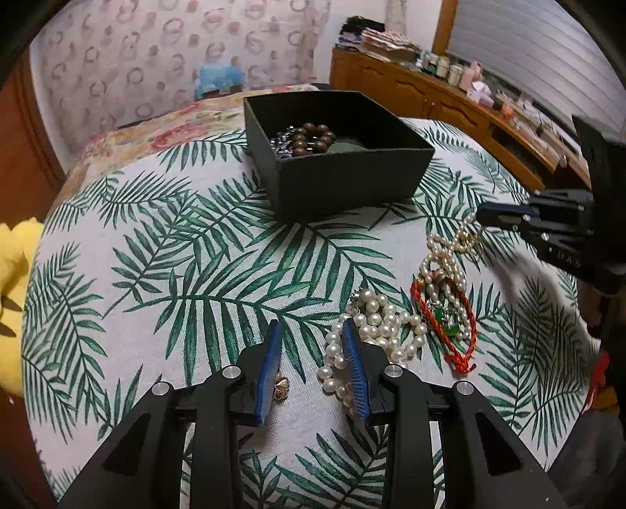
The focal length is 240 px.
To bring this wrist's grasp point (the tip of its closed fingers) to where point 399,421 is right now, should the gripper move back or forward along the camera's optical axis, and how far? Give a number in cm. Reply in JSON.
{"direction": "back", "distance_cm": 7.7}

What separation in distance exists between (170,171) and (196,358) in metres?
0.188

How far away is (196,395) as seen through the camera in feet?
0.224

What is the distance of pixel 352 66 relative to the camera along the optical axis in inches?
55.52

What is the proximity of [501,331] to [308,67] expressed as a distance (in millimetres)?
2222

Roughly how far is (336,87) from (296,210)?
2194mm

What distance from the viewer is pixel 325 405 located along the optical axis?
113mm

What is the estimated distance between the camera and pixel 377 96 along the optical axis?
1369mm

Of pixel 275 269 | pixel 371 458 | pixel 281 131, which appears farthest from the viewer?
pixel 281 131

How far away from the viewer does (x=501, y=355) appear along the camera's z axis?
13.2cm

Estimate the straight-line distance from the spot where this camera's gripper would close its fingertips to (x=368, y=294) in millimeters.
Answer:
40

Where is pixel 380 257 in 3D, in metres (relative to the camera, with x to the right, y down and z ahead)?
(0.048, -0.006, 0.166)

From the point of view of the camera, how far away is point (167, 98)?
125.3 centimetres

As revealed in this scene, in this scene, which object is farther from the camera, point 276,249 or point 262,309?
point 276,249

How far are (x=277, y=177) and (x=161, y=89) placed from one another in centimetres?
197.7

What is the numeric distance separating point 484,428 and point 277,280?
133 millimetres

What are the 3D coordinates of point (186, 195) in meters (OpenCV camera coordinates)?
(-0.110, -0.062, 0.183)

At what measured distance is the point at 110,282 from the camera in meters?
0.133

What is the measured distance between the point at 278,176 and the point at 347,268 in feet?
0.240

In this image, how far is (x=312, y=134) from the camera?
0.695ft

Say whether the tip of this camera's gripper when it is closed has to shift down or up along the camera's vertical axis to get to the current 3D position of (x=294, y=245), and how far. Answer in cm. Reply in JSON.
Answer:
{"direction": "up", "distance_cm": 4.9}

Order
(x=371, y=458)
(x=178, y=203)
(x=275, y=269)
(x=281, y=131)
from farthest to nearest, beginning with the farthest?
(x=281, y=131) > (x=178, y=203) > (x=275, y=269) > (x=371, y=458)

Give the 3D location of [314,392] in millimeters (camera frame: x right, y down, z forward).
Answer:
(1, 67, 116)

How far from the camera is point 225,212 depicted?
0.575 ft

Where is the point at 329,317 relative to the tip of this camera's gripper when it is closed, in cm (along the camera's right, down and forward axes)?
(1.0, -0.5, 0.9)

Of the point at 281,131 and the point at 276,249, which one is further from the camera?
the point at 281,131
